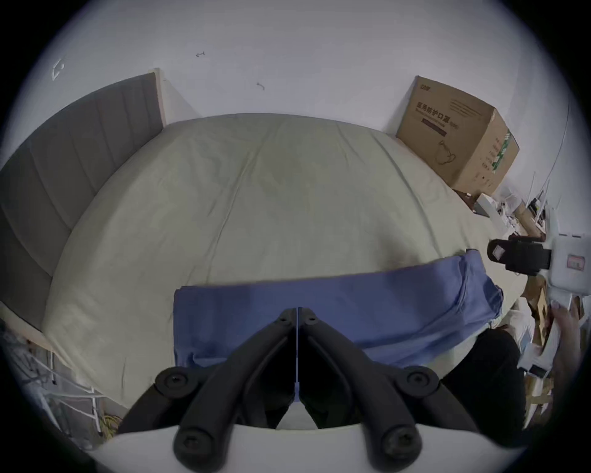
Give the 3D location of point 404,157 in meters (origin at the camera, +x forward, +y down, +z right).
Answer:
(0.675, -0.381, 0.516)

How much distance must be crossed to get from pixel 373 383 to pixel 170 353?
241 mm

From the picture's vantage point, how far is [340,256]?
28.4cm

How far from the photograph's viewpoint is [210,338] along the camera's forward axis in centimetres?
17.8

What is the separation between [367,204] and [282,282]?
277mm

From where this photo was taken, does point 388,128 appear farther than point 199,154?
Yes

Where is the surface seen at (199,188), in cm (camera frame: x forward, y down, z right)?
(35.1, -11.2, -21.8)

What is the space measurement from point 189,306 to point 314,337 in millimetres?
203

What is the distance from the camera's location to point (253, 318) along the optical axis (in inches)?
8.00

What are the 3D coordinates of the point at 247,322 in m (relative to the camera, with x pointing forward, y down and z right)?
(0.198, 0.107, -0.060)

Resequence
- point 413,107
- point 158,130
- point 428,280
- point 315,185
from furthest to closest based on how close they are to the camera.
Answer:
1. point 413,107
2. point 158,130
3. point 315,185
4. point 428,280

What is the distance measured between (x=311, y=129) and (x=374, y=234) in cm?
59.0

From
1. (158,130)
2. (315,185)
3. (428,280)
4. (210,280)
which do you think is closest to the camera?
(210,280)

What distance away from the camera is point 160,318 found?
0.589 ft

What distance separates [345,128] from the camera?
782 mm

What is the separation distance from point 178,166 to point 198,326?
0.442m

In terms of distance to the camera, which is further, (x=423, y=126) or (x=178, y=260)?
(x=423, y=126)

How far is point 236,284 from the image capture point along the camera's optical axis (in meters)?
0.230

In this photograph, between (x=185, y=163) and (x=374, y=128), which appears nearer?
(x=185, y=163)

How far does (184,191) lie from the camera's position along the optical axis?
0.342 meters

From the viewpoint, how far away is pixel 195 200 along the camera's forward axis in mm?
326

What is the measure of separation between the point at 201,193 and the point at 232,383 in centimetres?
37.9

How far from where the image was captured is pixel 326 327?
8.2 cm
